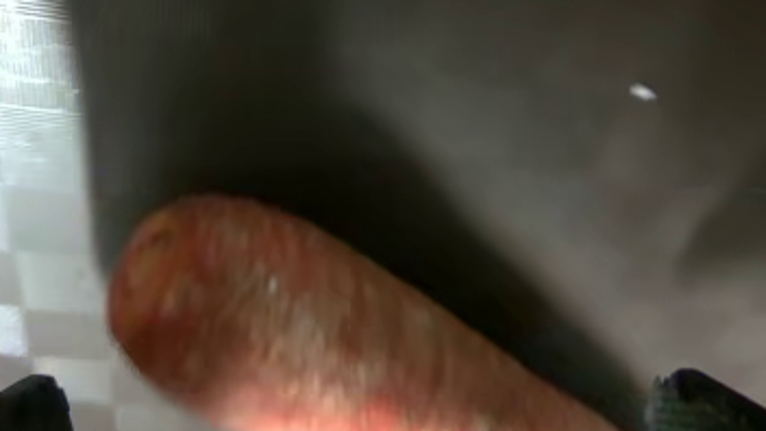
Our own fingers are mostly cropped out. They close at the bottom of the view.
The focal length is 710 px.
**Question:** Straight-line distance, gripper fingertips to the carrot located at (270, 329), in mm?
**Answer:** I'd put it at 26 millimeters.

